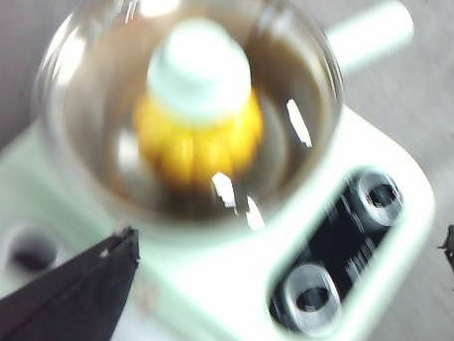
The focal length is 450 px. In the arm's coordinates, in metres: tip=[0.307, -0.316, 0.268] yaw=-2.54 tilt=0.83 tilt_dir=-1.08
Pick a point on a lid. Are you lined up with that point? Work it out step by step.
Lid: at (192, 82)
Going straight down, the gripper lands at: (263, 307)
Gap right in the image ≈ -0.041 m
Gap up in the image ≈ 0.087 m
Image right, in the arm's axes = (cos(yaw), sin(yaw)) = (cos(-2.54), sin(-2.54)) = (-0.824, -0.566)
Image up, in the arm's axes = (-sin(yaw), cos(yaw)) = (0.566, -0.824)
Move = gap right × image right + gap up × image up = -0.041 × (-0.824, -0.566) + 0.087 × (0.566, -0.824) = (0.083, -0.048) m
Goal = tip + move = (0.307, -0.316) + (0.083, -0.048) = (0.390, -0.364) m
Distance to move = √(0.083² + (-0.048)²) = 0.096 m
Lined up (within 0.02 m)? 0.096 ≥ 0.02, so no
